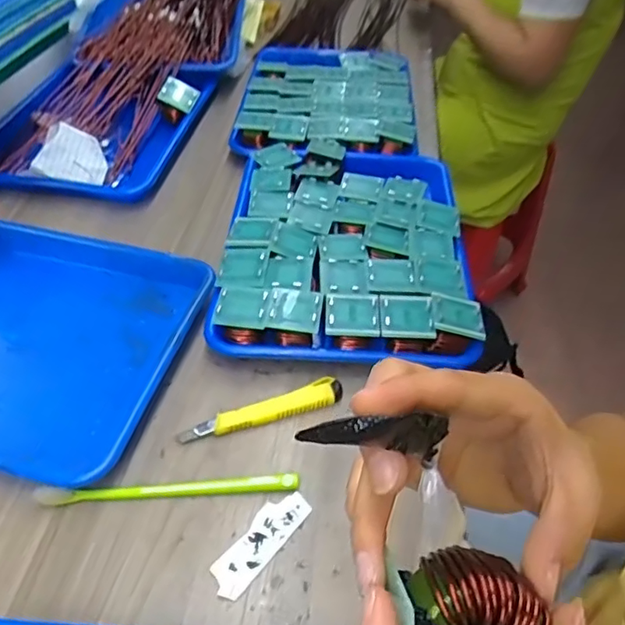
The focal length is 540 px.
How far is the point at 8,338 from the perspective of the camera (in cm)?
51.2

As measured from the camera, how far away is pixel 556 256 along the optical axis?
168.8 centimetres

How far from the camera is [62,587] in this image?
1.183 ft

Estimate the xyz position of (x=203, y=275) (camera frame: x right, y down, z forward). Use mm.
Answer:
(-110, -37, 542)

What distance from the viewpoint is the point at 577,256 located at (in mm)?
1675

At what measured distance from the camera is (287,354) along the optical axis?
0.469 meters

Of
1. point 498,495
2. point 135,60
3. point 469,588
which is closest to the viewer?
point 469,588

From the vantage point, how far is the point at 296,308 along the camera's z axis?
0.476 m

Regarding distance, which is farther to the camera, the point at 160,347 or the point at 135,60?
the point at 135,60

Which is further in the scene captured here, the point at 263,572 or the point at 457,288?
the point at 457,288

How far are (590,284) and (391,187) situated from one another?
129.0cm

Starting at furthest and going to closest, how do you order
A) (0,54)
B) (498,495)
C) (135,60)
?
(135,60) > (0,54) > (498,495)

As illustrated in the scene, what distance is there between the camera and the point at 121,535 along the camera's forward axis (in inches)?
15.20

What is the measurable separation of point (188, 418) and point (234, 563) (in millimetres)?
126

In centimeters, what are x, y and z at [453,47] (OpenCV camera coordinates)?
(33.1, -62.2, 126.8)

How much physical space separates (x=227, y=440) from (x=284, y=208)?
26.0 cm

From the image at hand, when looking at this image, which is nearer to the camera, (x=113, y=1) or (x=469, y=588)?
(x=469, y=588)

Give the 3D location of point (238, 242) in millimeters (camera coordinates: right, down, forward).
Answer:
(-74, -70, 538)

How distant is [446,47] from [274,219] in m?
1.033

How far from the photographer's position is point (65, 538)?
38.4 centimetres

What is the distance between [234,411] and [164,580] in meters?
0.133

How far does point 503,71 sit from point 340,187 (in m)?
0.662

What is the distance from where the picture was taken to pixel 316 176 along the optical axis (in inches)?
24.58
